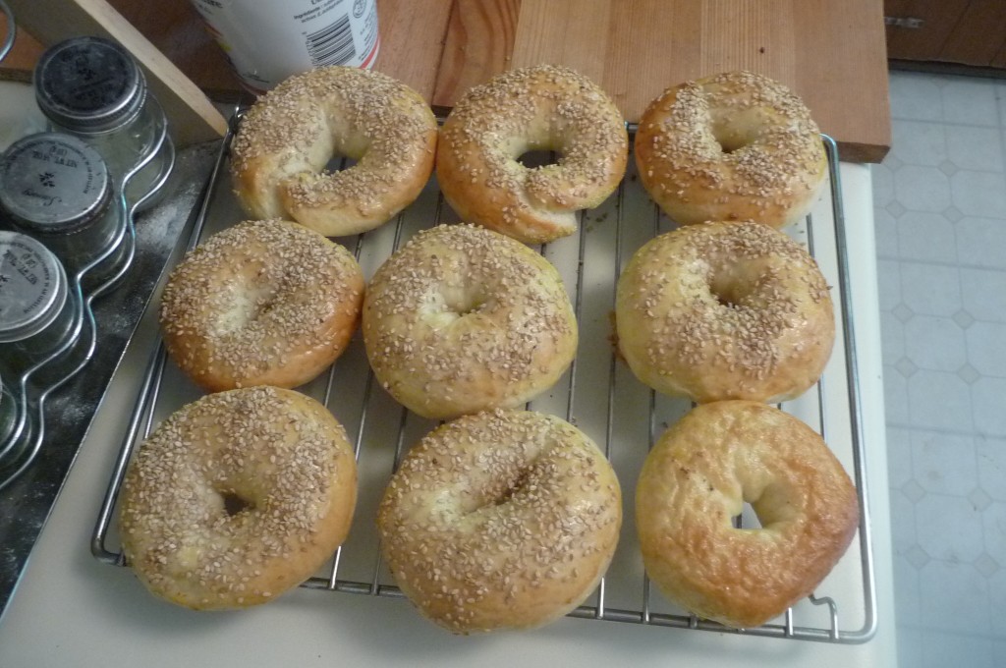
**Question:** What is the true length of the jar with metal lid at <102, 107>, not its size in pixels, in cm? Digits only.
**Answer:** 7.9

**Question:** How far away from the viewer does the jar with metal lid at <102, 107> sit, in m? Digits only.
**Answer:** 0.502

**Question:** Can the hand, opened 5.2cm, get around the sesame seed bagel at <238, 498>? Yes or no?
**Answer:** No.

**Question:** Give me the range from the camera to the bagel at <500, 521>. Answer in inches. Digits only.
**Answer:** 18.4

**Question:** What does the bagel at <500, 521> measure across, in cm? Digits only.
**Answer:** 10.7

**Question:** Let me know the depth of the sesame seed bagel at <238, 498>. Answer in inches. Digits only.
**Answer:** 20.1

